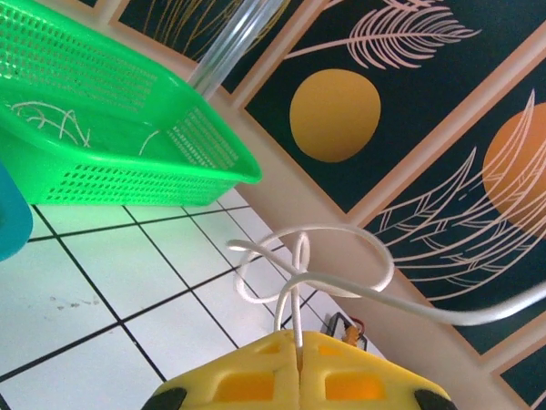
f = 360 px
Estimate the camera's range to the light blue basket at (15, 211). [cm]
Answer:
18
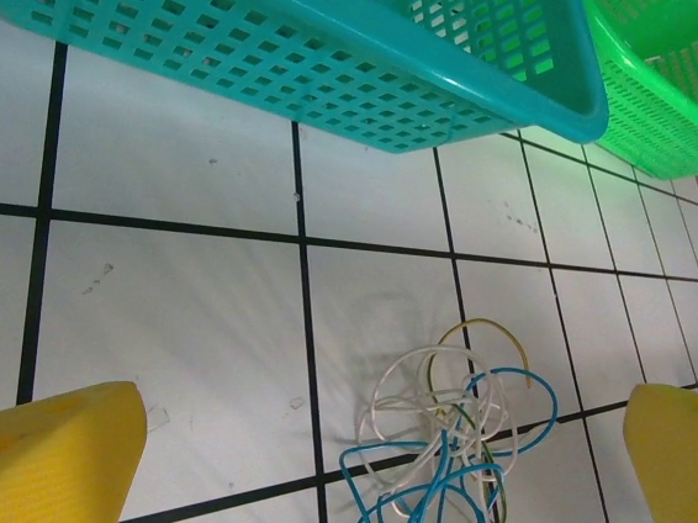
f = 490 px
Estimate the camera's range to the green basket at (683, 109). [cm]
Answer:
34
